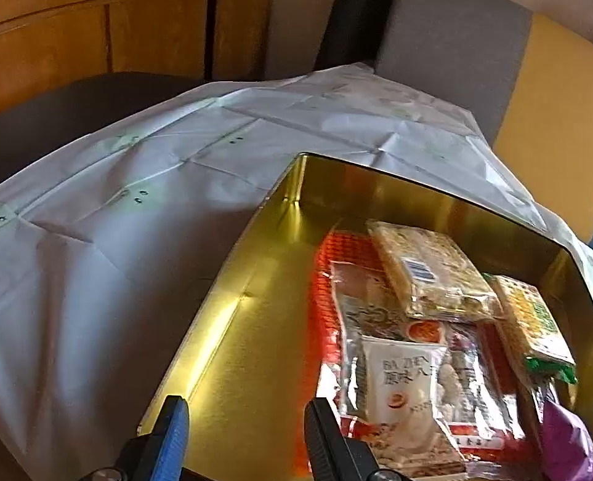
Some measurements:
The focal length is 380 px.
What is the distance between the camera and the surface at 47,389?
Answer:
Approximately 6.5 inches
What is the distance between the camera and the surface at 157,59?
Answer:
Approximately 35.4 inches
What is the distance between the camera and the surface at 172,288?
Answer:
Approximately 9.6 inches
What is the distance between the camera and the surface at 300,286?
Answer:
Approximately 10.6 inches
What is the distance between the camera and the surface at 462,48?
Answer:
Approximately 33.6 inches
